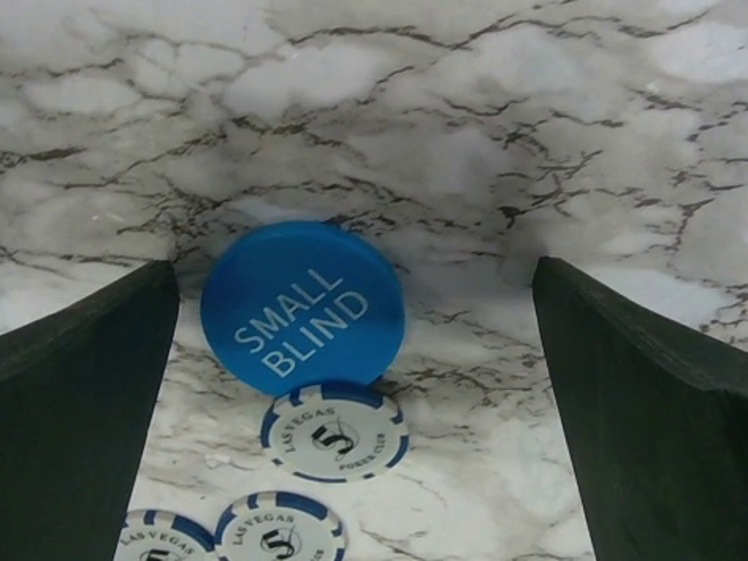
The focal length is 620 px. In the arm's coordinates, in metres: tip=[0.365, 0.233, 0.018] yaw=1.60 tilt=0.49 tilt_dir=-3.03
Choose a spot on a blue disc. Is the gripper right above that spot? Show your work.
Blue disc: pixel (303, 301)
Where the gripper would land: (354, 272)
Offset right in the picture ≈ -0.012 m
Offset up in the picture ≈ -0.007 m
Picture right, in the arm's axes = (cos(yaw), sin(yaw)) = (cos(1.60), sin(1.60)) = (-0.029, 1.000)
Picture up, in the arm's axes = (-sin(yaw), cos(yaw)) = (-1.000, -0.029)
Move = offset right × picture right + offset up × picture up = -0.012 × (-0.029, 1.000) + (-0.007) × (-1.000, -0.029) = (0.007, -0.012) m
New position = tip + move = (0.365, 0.233) + (0.007, -0.012) = (0.372, 0.221) m
Distance to move = √(0.007² + (-0.012)²) = 0.014 m
Lined up (within 0.02 m)? 0.014 < 0.02, so yes
